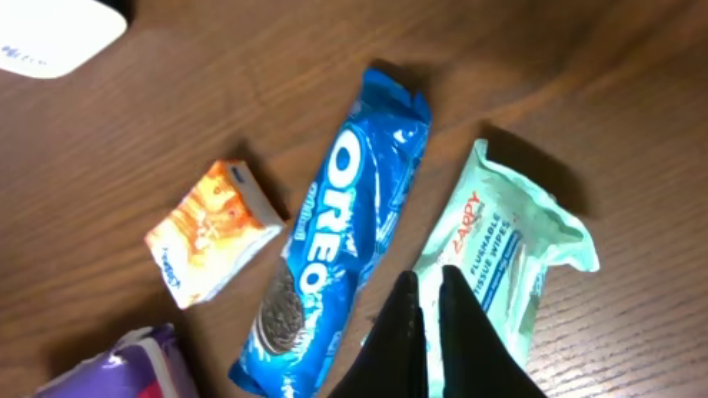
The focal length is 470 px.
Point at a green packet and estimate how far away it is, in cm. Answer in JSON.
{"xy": [505, 234], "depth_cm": 20.7}
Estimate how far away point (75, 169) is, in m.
0.332
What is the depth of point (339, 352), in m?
0.264
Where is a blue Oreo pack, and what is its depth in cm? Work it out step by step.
Position in the image: (341, 238)
Edge pixels: (297, 224), (378, 259)
Size in the image = √((378 - 297)² + (259 - 224)²) = 88 px
Real size ≈ 4.7 cm
Distance = focal length × real size / size in the image = 470 × 4.7 / 88 = 25.1 cm
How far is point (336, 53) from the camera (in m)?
0.275
